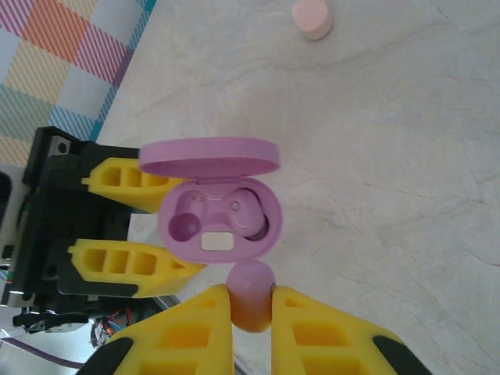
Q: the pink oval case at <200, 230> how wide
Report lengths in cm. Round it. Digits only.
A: 5
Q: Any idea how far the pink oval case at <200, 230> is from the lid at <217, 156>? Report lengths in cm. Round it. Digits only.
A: 5
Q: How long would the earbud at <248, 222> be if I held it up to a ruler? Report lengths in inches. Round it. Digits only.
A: 1
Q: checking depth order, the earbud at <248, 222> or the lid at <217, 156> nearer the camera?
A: lid
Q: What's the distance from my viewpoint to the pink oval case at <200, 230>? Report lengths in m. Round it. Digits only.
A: 0.14
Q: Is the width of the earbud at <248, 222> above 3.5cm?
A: No
